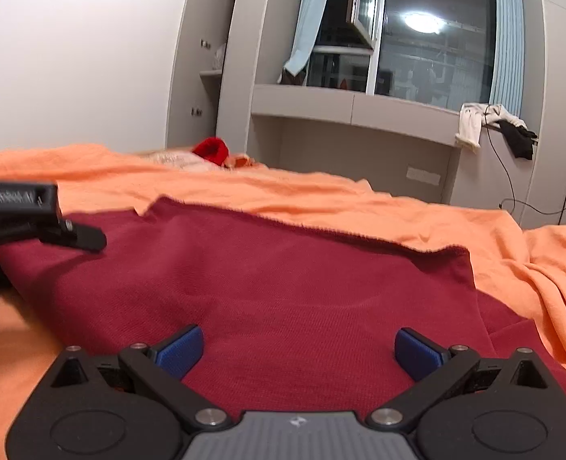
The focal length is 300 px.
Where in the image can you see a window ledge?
[352,106]

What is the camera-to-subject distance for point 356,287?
25.3 cm

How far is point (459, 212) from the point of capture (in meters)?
0.556

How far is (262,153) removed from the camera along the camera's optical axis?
88.77 inches

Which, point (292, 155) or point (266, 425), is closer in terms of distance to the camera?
point (266, 425)

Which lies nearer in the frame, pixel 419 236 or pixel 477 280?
pixel 477 280

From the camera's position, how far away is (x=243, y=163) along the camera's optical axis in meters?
1.408

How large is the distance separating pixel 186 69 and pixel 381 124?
1.476 metres

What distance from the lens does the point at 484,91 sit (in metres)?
1.932

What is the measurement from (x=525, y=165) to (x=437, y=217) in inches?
53.58

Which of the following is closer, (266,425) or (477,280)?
(266,425)

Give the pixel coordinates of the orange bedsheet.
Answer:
[336,203]

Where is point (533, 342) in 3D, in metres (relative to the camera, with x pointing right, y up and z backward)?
(0.222, -0.094, -0.183)

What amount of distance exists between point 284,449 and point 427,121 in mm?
1803

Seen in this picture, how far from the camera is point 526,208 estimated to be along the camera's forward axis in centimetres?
130.7

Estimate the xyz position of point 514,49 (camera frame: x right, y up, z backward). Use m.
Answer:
(1.634, 1.393, -1.400)

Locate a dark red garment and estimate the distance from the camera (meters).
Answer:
[279, 284], 0.248 meters

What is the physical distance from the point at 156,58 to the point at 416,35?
2088 millimetres

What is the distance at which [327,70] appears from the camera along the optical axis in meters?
2.390

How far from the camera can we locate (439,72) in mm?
2062
